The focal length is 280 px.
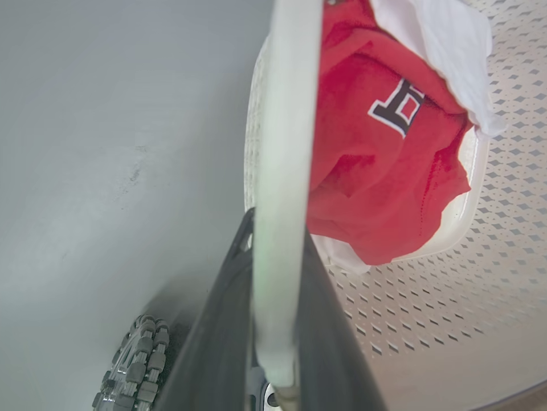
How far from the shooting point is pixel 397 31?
6.09 inches

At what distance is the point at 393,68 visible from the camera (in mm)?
165

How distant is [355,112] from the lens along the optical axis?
161 mm

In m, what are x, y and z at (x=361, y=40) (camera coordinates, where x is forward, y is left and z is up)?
(0.154, -0.050, 0.094)

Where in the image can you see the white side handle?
(284,142)

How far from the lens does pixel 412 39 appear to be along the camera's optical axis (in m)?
0.158

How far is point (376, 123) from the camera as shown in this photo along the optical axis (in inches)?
6.46

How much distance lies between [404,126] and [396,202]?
52 millimetres

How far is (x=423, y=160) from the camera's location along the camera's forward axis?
194mm

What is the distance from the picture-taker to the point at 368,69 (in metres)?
0.162

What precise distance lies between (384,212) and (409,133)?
0.187ft

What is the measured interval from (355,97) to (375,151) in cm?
3.4

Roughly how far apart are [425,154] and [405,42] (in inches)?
3.00

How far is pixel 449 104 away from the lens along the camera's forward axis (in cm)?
18.4

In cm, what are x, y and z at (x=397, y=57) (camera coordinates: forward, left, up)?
(16.0, -7.4, 8.8)
